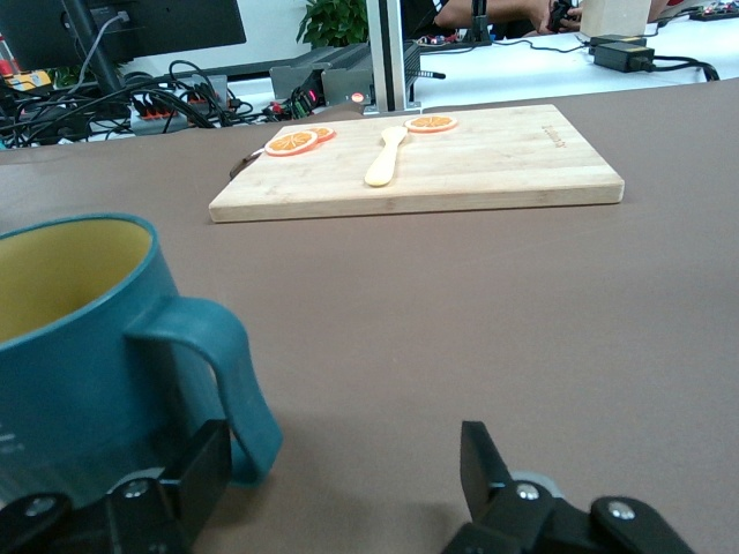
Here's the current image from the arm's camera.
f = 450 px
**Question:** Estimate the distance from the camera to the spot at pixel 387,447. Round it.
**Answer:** 18 cm

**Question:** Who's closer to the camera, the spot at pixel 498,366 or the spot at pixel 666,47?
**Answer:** the spot at pixel 498,366

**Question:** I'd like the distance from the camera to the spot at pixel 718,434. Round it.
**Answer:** 17 cm

